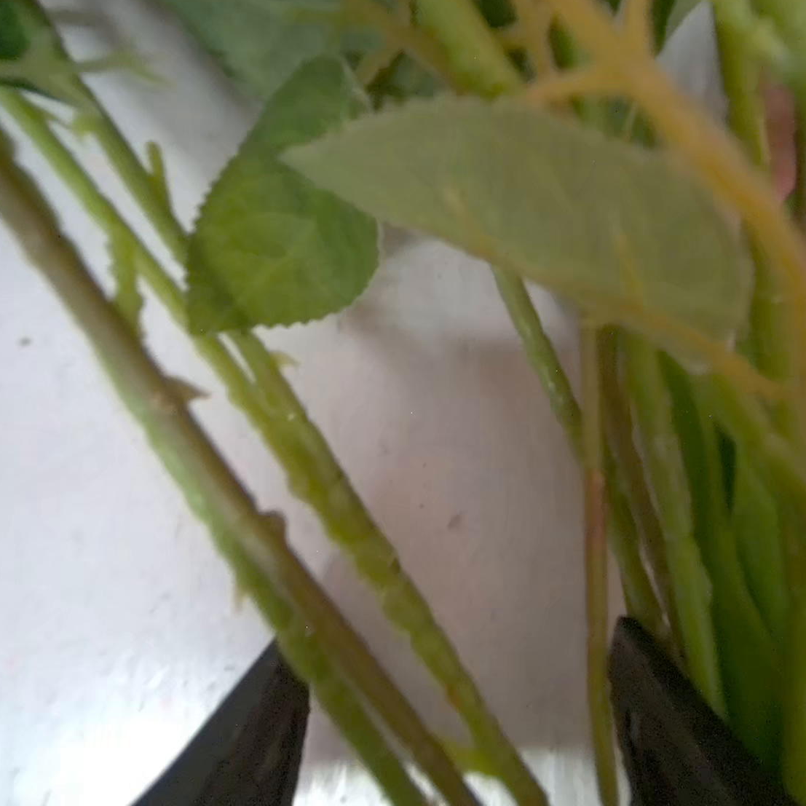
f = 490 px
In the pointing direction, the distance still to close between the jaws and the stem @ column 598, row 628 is 0.009 m.
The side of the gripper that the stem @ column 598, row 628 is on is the right.
